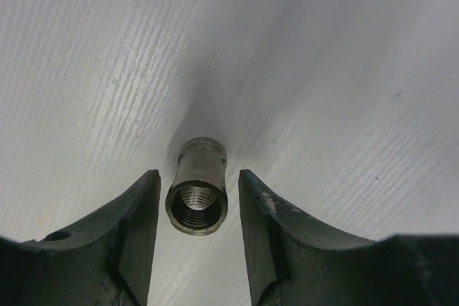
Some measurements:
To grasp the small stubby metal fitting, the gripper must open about 0.023 meters.
